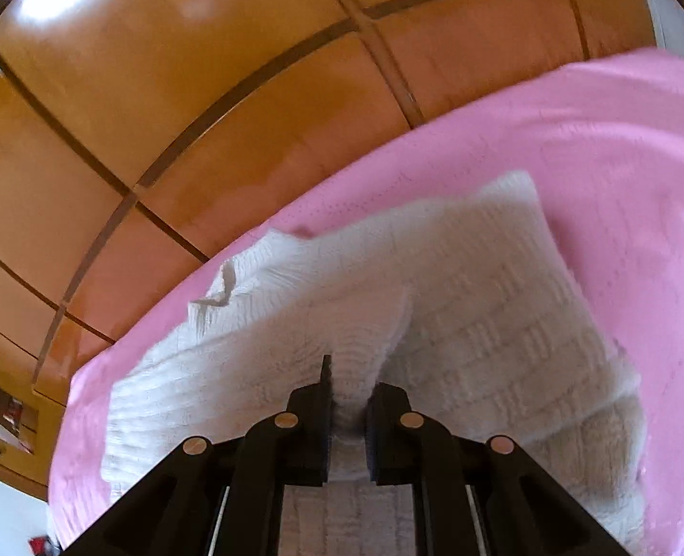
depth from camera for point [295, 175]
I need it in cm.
around 39.3 cm
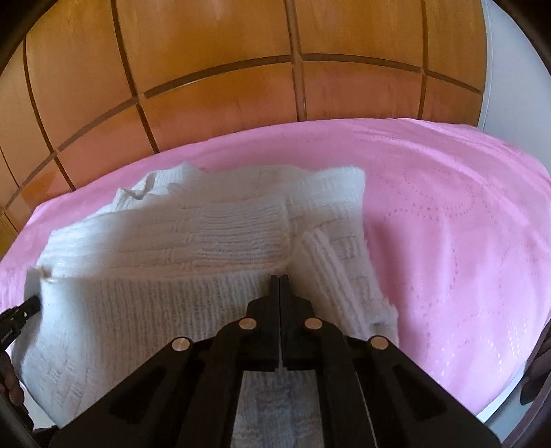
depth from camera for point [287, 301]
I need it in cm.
around 9.6 cm
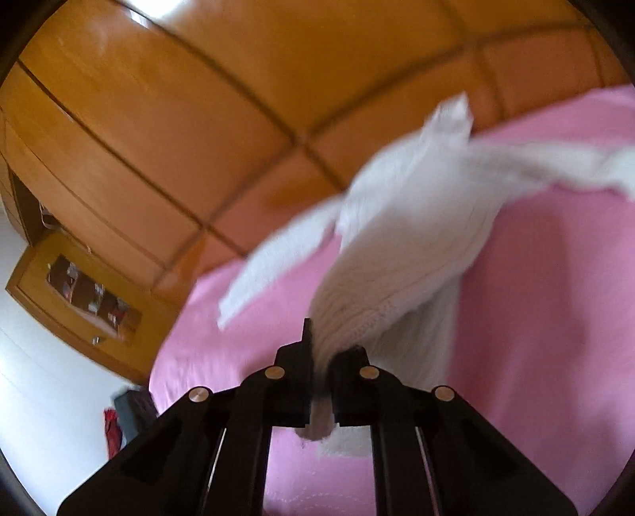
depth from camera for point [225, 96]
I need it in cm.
around 36.0 cm
